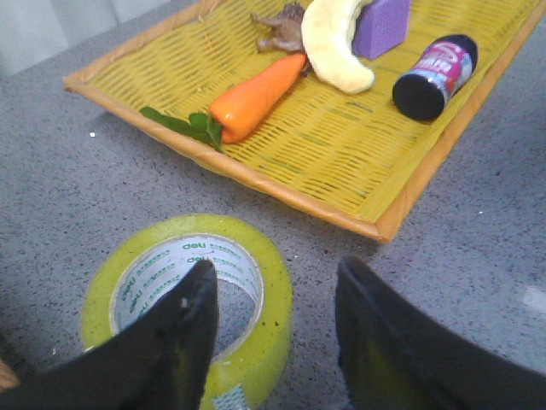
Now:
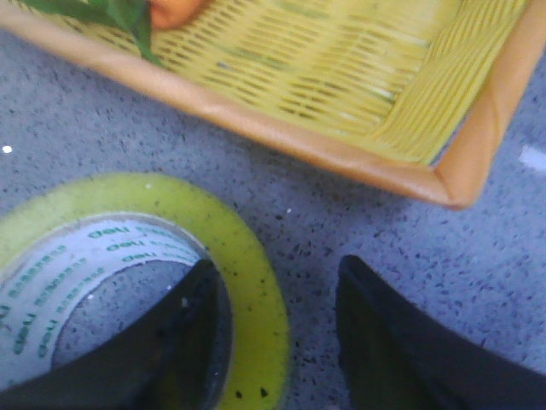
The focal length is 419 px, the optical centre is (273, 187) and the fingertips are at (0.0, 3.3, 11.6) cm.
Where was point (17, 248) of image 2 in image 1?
[147, 246]
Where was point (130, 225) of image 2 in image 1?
[208, 242]
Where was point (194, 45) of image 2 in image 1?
[245, 154]
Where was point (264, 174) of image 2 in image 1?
[282, 234]
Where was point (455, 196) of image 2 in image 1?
[381, 232]
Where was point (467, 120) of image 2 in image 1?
[394, 201]
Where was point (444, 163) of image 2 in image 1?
[379, 219]
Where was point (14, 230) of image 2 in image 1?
[146, 237]
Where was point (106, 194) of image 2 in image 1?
[197, 223]
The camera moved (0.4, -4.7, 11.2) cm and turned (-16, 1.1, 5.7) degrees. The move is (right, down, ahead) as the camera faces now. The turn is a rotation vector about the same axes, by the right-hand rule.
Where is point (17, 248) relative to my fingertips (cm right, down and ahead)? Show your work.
Same point in image 1: (147, 246)
Lens distortion: small
Corrected for the turn = (147, 246) rotated by (16, -1.1, -5.7) degrees = (139, 141)
Parallax in x = 139 - 17 = 122 px
Pixels from centre = 139 - 273 = -134 px
Depth = (focal length * move right - pixels from centre * move ahead) / parallax = (419 * 0.4 - (-134) * 11.2) / 122 = (167.6 - (-1500.8)) / 122 = 1668.4 / 122 = 13.7 cm
Right of the camera = (x - centre x) * depth / focal length = (17 - 273) * 13.7 / 419 = -8.4 cm
Down from the camera = (y - centre y) * depth / focal length = (248 - 187) * 13.7 / 419 = 2.0 cm
Offset = (right, down, depth) - fingertips = (-8.4, 2.0, 13.7) - (0.0, 3.3, 11.6) = (-8.4, -1.3, 2.1) cm
Would closing now pinch that exact spot? no
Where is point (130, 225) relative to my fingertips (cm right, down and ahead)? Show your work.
Same point in image 1: (208, 242)
Lens distortion: small
Corrected for the turn = (208, 242) rotated by (16, -1.1, -5.7) degrees = (200, 131)
Parallax in y = 131 - 225 = -94 px
Pixels from centre = 131 - 187 = -56 px
Depth = (focal length * move down - pixels from centre * move ahead) / parallax = (419 * (-4.7) - (-56) * 11.2) / (-94) = (-1969.3 - (-627.2)) / (-94) = -1342.1 / (-94) = 14.3 cm
Right of the camera = (x - centre x) * depth / focal length = (130 - 273) * 14.3 / 419 = -4.9 cm
Down from the camera = (y - centre y) * depth / focal length = (225 - 187) * 14.3 / 419 = 1.3 cm
Offset = (right, down, depth) - fingertips = (-4.9, 1.3, 14.3) - (0.0, 3.3, 11.6) = (-4.9, -2.0, 2.7) cm
Would closing now pinch that exact spot? no
